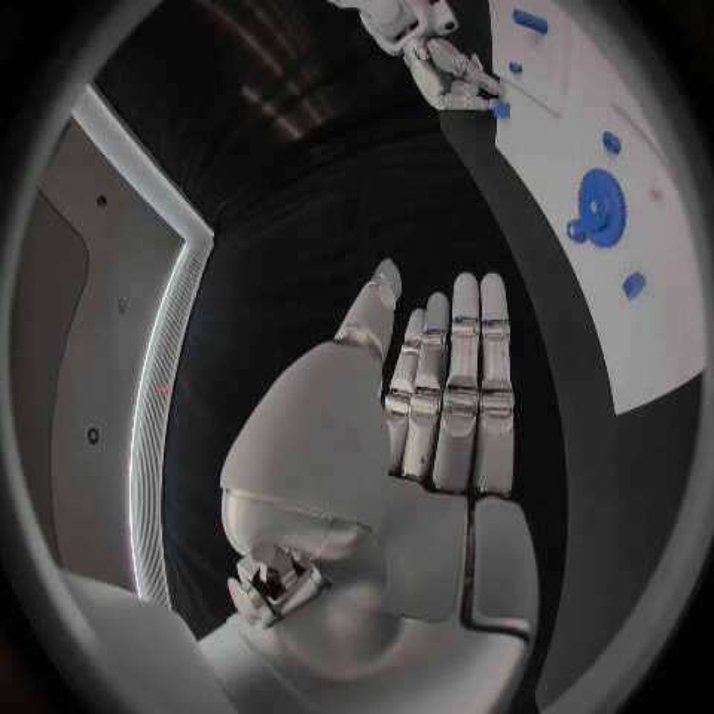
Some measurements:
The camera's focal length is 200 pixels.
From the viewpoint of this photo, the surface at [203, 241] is 47.4 in away.
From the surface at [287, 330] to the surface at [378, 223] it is 20.8 in.
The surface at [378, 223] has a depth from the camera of 31.9 in.
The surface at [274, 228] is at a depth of 41.7 in.
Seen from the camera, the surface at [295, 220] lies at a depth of 40.0 in.
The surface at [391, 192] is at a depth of 33.6 in.
